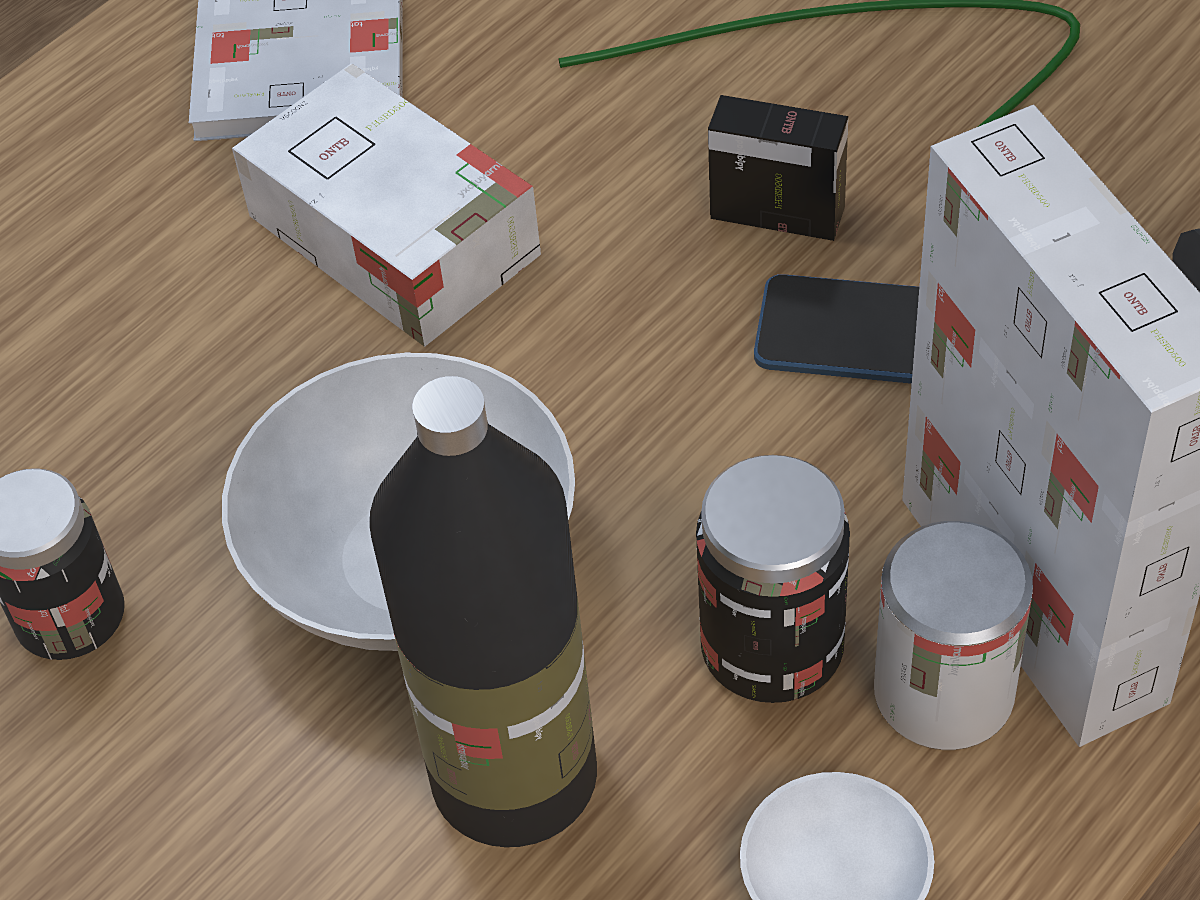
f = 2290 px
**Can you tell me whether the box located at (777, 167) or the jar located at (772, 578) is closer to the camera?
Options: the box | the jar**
the jar

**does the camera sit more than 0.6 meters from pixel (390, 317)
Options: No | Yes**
Yes

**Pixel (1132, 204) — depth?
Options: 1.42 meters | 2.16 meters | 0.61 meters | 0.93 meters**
1.42 meters

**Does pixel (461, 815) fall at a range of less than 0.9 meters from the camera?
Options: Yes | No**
No

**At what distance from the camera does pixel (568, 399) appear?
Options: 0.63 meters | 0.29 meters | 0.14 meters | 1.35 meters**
1.35 meters

